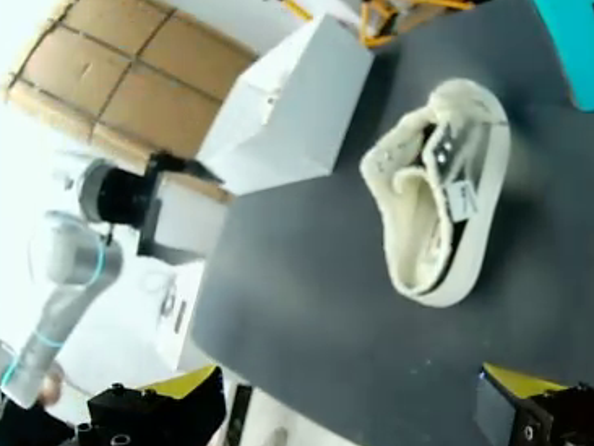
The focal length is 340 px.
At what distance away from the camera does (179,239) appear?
1599 mm

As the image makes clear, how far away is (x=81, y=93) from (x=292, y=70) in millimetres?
1276

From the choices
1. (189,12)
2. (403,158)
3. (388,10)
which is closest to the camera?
(403,158)

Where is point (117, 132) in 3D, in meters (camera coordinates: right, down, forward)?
(-0.809, -0.411, 1.353)

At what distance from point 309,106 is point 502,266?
0.395 meters

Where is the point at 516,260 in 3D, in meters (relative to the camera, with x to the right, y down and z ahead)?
(0.194, 0.031, 0.260)

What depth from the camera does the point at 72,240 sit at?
437 millimetres

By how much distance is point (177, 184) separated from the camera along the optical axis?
159.8 centimetres

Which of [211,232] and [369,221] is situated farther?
[211,232]

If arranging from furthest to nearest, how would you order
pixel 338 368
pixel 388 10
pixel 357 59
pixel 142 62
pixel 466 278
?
pixel 388 10, pixel 142 62, pixel 357 59, pixel 338 368, pixel 466 278

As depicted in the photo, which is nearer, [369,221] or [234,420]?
[369,221]

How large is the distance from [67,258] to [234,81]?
1430mm

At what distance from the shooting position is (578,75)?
21.4cm

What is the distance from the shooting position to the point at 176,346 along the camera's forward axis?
1.244 metres

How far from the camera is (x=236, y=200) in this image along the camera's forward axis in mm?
867

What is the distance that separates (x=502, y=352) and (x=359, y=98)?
1.647ft

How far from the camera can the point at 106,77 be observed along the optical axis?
1320 mm

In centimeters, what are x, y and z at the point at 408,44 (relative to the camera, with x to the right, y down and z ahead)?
(19.1, -33.7, 55.4)

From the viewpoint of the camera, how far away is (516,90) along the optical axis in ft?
1.068

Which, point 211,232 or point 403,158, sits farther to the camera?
point 211,232

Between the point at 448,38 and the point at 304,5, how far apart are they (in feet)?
6.605

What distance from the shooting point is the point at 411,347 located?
0.313 m

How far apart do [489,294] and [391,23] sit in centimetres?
241.3
